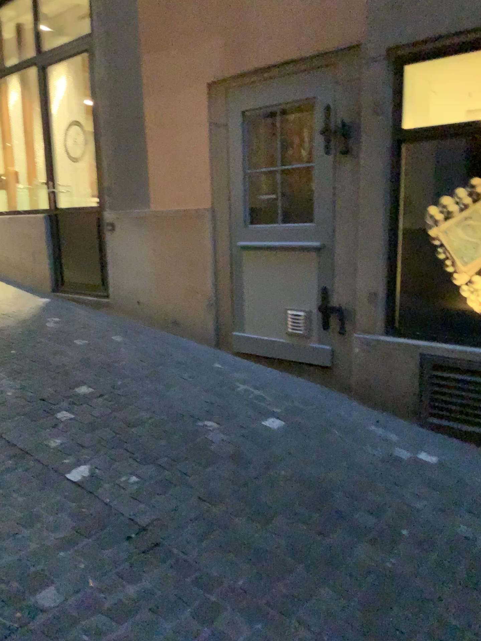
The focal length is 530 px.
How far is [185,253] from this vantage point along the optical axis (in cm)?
432

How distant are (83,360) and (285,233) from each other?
5.67 feet

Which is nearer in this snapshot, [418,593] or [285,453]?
[418,593]

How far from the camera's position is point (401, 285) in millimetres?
3256

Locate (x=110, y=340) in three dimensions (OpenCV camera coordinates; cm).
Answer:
(-105, 22, 429)

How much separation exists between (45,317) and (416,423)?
333 centimetres

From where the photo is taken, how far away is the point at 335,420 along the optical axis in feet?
10.5

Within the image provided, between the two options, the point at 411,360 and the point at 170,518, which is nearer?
the point at 170,518

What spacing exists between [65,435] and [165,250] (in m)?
2.05

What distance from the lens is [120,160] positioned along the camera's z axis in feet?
15.5

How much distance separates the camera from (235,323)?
13.5ft

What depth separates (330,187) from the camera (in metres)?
3.42

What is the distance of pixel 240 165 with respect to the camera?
388 centimetres

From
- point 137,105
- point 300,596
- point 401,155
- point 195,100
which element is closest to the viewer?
point 300,596

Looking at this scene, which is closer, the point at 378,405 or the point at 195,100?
the point at 378,405

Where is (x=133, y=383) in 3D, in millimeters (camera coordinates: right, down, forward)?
(-712, 465, 3533)

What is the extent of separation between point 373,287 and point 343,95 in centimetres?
120

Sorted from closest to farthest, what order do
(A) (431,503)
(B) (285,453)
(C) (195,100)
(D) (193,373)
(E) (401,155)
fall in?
(A) (431,503) < (B) (285,453) < (E) (401,155) < (D) (193,373) < (C) (195,100)

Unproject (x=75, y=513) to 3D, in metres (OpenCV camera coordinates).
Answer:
(-0.68, 0.83, 2.19)

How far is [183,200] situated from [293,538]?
2904 mm

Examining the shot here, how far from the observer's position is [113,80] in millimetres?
4637

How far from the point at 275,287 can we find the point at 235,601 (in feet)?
7.64

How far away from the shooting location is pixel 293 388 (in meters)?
3.61
